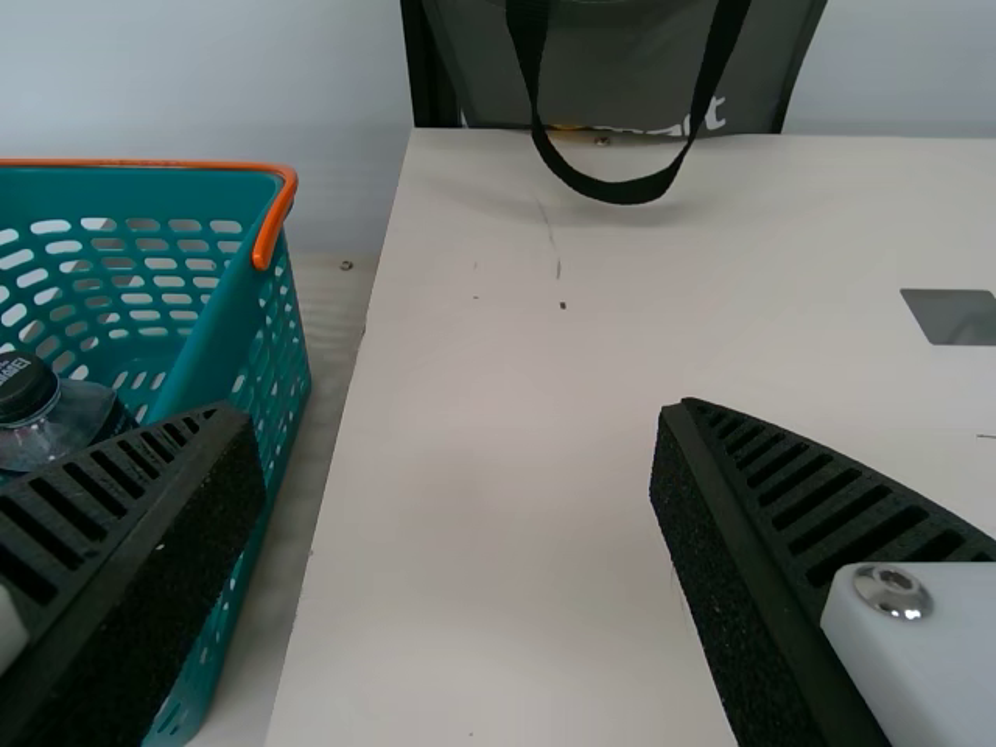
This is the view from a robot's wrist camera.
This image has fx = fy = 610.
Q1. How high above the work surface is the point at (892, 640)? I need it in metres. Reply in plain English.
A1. It's 0.221 m up.

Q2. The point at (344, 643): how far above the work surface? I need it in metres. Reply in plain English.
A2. Its height is 0.000 m.

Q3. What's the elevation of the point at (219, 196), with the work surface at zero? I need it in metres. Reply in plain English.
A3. It's 0.022 m up.

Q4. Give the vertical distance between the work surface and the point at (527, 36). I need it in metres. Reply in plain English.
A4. It's 0.142 m up.

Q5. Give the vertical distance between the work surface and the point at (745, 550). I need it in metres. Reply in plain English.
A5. Its height is 0.205 m.

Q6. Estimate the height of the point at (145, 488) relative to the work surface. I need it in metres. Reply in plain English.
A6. It's 0.203 m up.

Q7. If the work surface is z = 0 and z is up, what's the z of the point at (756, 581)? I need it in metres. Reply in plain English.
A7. It's 0.208 m up.

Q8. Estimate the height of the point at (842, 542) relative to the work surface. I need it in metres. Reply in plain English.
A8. Its height is 0.209 m.

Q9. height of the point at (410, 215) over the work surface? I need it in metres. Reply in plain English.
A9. It's 0.000 m up.

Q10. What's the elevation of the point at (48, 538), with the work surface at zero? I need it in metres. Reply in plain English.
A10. Its height is 0.209 m.

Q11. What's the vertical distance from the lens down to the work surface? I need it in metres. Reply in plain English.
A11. The camera is at 0.284 m.

